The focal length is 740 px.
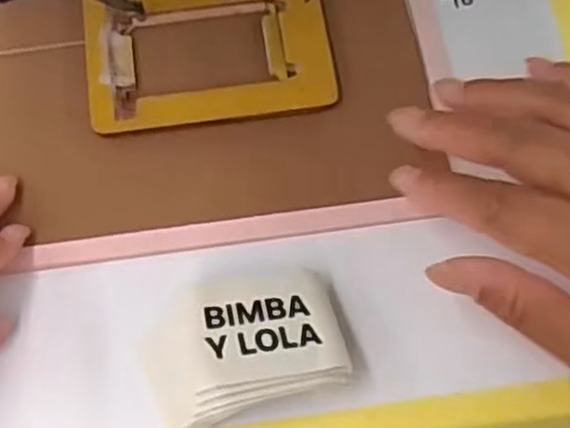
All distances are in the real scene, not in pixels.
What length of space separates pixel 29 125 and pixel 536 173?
0.671ft

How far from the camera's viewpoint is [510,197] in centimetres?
24.8

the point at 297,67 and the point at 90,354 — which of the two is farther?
the point at 297,67

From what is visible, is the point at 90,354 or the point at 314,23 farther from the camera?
the point at 314,23

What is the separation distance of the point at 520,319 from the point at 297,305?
0.076 m

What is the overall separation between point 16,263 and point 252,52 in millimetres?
136

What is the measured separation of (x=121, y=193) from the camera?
30.7cm

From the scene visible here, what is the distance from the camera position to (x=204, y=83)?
1.060ft

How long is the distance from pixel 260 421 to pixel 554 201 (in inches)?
5.03

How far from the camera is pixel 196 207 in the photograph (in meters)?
0.310

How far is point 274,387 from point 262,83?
0.446 feet

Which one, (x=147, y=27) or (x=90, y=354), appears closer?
(x=90, y=354)

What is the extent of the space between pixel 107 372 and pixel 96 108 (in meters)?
0.111

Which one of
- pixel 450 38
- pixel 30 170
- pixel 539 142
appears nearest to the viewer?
pixel 539 142

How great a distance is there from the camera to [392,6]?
0.342 m

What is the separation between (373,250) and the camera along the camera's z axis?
0.289 meters

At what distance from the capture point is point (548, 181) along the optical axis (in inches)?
9.62

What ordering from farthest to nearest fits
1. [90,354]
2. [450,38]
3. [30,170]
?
[450,38] → [30,170] → [90,354]

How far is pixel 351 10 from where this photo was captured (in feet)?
1.114

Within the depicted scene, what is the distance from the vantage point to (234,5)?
33.6 centimetres

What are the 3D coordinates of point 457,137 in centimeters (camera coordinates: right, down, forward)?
(6.1, -2.7, 26.7)

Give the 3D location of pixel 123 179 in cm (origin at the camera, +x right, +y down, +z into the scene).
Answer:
(-6.8, -1.5, 30.8)

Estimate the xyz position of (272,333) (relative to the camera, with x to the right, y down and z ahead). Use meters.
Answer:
(-0.004, 0.042, 0.260)
